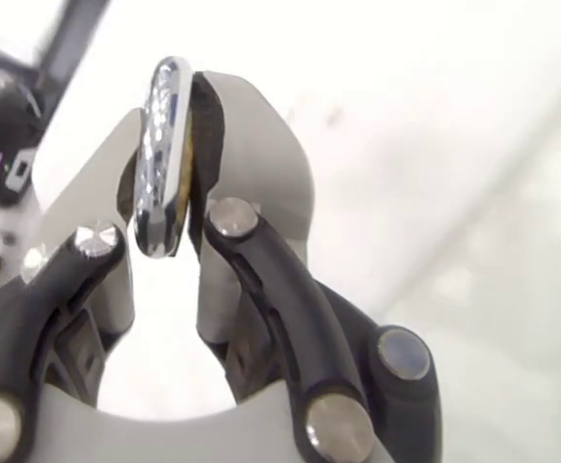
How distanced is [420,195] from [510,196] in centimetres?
3.2

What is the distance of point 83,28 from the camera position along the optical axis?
43.17 inches

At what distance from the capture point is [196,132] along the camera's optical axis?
0.103m

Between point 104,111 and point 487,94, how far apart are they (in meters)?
0.350

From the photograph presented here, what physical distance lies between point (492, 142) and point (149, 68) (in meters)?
0.291

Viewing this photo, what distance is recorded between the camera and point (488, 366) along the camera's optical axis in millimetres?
174

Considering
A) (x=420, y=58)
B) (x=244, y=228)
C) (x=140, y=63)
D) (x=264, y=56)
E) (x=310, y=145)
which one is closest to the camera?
(x=244, y=228)

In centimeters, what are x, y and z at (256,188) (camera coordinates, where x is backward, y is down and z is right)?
(-9.8, -0.8, -0.5)

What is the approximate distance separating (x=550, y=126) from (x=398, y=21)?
0.082 metres

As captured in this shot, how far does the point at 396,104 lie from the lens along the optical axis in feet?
0.682

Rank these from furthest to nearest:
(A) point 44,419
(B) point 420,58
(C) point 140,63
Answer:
(C) point 140,63 > (B) point 420,58 > (A) point 44,419

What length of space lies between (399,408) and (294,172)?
0.154ft

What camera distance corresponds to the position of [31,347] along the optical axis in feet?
0.226

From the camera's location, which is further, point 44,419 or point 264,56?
point 264,56

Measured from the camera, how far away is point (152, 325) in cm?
29.6

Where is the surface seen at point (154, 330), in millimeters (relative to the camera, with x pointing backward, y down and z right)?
(-294, 61, -78)

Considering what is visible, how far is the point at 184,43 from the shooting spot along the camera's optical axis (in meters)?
0.343

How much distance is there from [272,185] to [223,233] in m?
0.019

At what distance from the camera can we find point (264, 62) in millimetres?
273

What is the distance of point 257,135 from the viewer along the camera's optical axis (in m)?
0.101

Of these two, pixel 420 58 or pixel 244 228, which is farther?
pixel 420 58

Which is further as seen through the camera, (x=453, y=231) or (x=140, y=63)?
(x=140, y=63)

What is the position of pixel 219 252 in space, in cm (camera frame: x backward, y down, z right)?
(-8.6, 0.4, -1.1)
